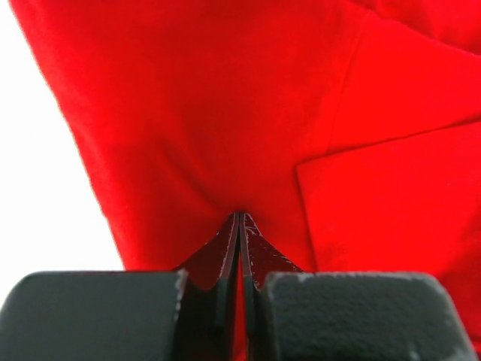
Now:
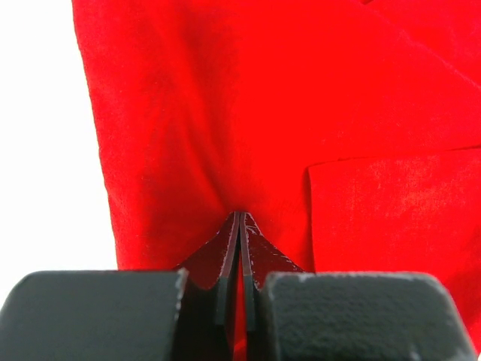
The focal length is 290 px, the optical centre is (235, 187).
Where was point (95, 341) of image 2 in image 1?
on the gripper
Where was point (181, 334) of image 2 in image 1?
on the gripper
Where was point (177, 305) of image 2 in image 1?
on the gripper
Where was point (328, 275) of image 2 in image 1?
on the gripper
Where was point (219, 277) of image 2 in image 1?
on the gripper
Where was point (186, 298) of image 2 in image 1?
on the gripper
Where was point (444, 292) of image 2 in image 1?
on the gripper
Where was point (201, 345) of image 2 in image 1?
on the gripper
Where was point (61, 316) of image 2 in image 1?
on the gripper
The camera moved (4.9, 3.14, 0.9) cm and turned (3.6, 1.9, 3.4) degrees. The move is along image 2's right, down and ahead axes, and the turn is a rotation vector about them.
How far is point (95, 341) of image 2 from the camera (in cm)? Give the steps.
In image 1: it moves with the camera, so can't triangulate
Estimated depth ≈ 2.7 cm
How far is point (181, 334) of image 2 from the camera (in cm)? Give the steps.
In image 1: it moves with the camera, so can't triangulate
Estimated depth ≈ 3.2 cm
